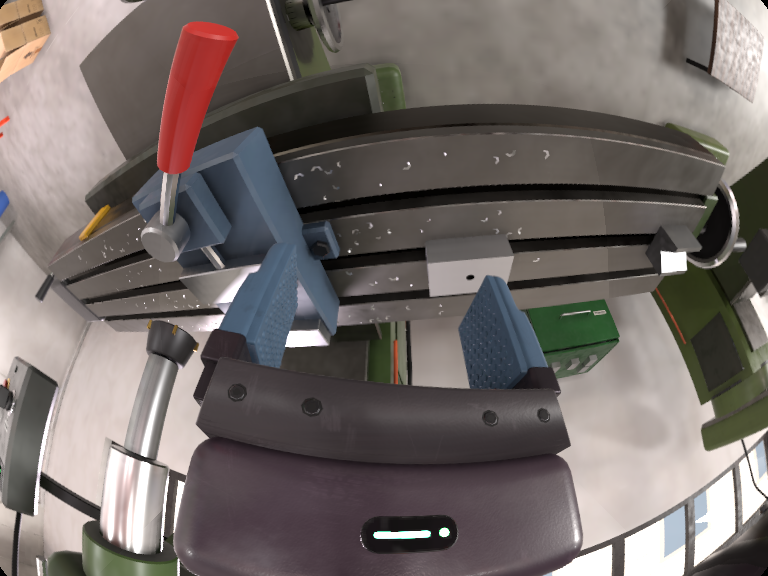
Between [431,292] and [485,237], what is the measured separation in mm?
77

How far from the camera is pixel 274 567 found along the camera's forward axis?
0.030 m

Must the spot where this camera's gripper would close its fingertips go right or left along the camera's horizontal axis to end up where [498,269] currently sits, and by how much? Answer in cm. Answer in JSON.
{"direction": "right", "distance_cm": 10.7}

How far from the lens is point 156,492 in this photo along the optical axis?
162mm

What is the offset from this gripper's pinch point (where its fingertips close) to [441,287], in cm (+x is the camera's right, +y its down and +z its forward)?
(5.5, -0.2, 14.7)

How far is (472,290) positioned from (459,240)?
0.178 ft

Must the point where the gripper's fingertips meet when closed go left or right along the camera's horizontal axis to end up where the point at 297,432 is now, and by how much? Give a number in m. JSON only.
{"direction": "left", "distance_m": 0.020}

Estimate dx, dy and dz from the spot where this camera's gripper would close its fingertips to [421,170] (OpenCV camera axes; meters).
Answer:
(0.028, -0.094, 0.079)

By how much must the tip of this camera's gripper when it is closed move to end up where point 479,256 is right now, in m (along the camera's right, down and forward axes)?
(0.084, -0.030, 0.115)

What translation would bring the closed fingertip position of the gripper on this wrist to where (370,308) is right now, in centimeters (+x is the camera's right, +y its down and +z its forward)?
(-1.9, 2.5, 23.0)

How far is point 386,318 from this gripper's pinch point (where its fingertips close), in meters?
0.249

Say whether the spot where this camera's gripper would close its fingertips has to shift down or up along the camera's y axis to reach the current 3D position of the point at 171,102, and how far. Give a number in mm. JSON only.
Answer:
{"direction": "up", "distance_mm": 79}

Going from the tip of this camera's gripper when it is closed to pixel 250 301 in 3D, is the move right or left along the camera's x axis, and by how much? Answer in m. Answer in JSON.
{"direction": "left", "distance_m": 0.044}

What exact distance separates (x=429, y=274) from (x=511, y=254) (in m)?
0.079

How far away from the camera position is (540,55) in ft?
2.627

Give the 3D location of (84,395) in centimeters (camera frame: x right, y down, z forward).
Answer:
(-364.4, 130.8, 191.2)

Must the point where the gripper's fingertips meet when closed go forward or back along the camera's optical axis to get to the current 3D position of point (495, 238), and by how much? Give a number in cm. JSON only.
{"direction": "forward", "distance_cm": 12.6}

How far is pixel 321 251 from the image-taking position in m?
0.254

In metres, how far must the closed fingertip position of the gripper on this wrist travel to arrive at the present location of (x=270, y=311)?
0.058

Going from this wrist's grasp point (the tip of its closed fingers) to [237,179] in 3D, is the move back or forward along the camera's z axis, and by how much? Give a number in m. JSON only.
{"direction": "forward", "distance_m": 0.028}
